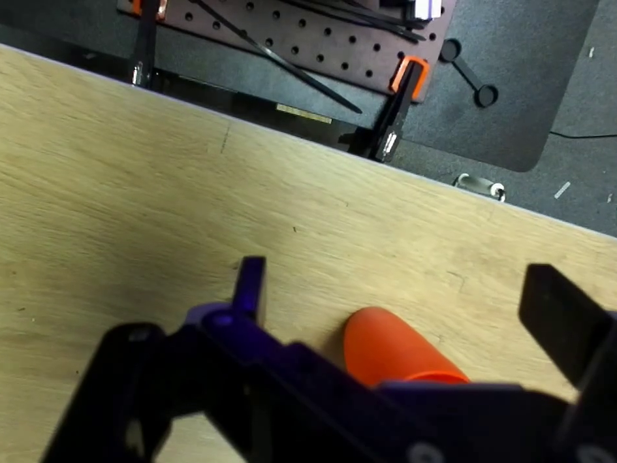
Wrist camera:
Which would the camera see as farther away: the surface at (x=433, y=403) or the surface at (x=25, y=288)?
the surface at (x=25, y=288)
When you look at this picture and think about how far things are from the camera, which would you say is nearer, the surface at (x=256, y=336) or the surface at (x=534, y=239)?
the surface at (x=256, y=336)
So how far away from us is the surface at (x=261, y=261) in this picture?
~15.0 cm
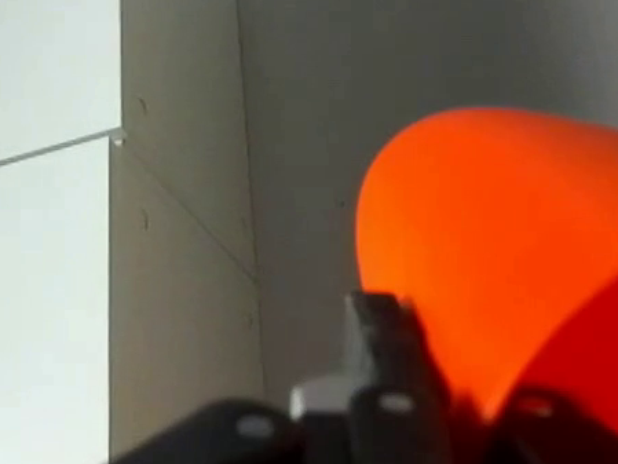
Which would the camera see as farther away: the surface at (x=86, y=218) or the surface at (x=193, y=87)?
the surface at (x=193, y=87)
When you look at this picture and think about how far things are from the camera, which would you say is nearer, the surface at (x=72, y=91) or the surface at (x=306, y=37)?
the surface at (x=72, y=91)
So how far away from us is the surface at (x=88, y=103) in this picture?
~79.7 cm
